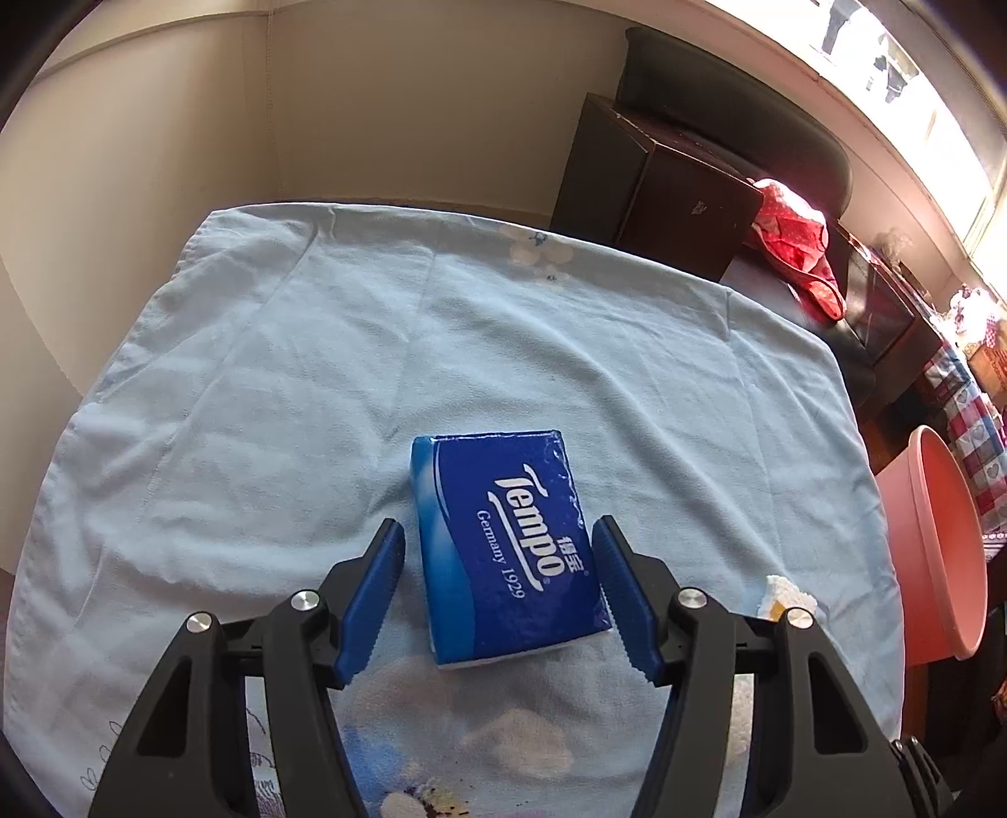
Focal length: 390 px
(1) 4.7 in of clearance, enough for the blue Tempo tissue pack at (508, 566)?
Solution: Yes
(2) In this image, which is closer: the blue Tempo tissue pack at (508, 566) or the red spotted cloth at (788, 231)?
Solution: The blue Tempo tissue pack
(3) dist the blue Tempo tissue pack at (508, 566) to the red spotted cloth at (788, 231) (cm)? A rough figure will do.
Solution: ~96 cm
